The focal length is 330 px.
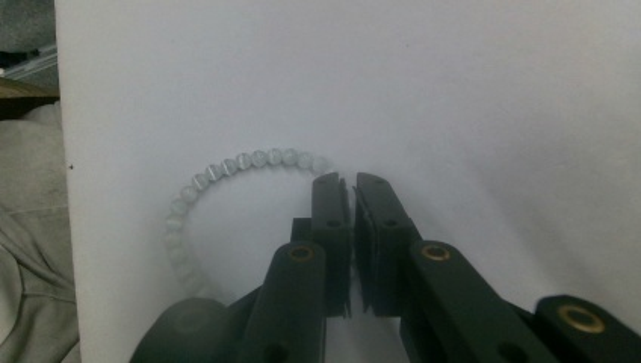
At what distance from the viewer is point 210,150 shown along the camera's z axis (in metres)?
0.128

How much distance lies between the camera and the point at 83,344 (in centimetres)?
10.4

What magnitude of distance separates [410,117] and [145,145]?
10.5cm

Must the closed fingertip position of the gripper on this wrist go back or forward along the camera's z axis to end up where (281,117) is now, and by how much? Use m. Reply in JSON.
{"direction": "forward", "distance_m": 0.019}

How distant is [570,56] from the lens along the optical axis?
132mm

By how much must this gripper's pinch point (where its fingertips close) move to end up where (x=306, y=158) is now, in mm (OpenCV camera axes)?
(-14, -17, 11)

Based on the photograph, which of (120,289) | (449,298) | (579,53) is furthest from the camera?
(579,53)

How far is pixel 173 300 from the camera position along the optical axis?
98mm

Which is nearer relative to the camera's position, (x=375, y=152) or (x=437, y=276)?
(x=437, y=276)

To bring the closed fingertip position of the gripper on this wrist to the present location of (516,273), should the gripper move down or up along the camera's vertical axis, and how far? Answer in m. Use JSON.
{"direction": "down", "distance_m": 0.020}

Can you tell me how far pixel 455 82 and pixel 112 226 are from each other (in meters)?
0.142

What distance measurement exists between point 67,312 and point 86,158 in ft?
0.588

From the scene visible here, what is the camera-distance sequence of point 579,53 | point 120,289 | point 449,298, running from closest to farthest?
1. point 449,298
2. point 120,289
3. point 579,53

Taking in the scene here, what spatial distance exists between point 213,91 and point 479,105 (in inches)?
4.26

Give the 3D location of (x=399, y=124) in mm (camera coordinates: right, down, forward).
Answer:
(31, -22, 126)

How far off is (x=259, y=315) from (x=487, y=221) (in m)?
0.086

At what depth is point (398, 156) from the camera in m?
0.121

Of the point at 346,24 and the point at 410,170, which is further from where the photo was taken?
the point at 346,24

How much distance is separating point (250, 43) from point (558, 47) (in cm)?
13.1

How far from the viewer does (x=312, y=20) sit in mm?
151

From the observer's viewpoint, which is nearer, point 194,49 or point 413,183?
point 413,183

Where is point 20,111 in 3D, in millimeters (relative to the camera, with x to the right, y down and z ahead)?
(-281, -67, 306)

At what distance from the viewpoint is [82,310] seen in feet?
0.352

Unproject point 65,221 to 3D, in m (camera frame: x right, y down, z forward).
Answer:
(-0.201, 0.031, 0.258)

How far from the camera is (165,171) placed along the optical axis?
0.126m

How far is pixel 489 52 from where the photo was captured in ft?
0.447

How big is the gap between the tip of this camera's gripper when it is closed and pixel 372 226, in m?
0.034
